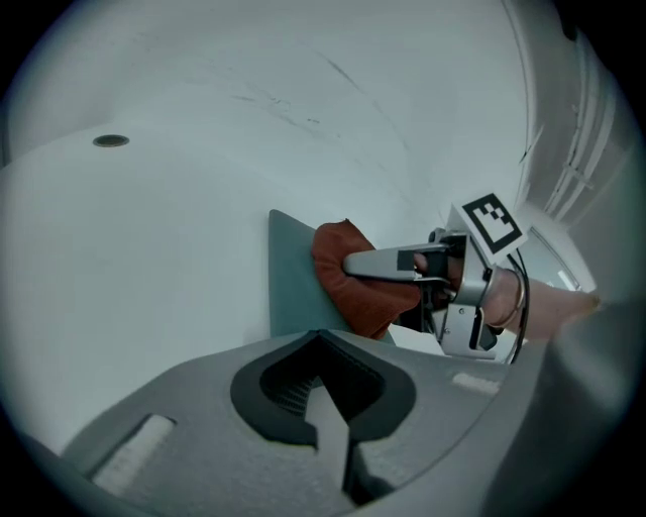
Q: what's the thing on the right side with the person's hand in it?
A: it's a hand-held gripper device with a black and white marker on it.
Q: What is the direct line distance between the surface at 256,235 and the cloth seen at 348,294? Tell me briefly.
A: The distance from the surface at 256,235 to the cloth seen at 348,294 is 0.127 m.
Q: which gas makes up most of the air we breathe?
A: nitrogen
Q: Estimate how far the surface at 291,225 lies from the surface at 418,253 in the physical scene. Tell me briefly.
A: Going straight from the surface at 418,253 to the surface at 291,225 covers 0.157 m.
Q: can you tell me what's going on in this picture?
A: a wide-angle view of a white surface shows a person's hand working a gripper that's holding a reddish-brown cloth next to a flat grey-green piece, with another gripper in the foreground.
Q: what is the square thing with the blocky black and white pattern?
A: a printed tracking marker
